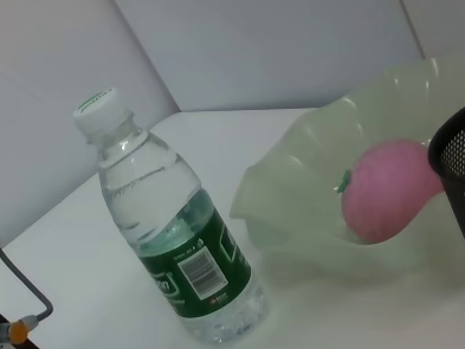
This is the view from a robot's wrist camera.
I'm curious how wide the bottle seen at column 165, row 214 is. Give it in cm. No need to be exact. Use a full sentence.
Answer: The real-world width of the bottle seen at column 165, row 214 is close to 6 cm.
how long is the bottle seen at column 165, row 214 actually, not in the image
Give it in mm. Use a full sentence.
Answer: The longest visible dimension of the bottle seen at column 165, row 214 is 177 mm.
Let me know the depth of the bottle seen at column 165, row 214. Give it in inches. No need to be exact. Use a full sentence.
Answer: Along the camera's viewing axis, the bottle seen at column 165, row 214 is 17 in out.
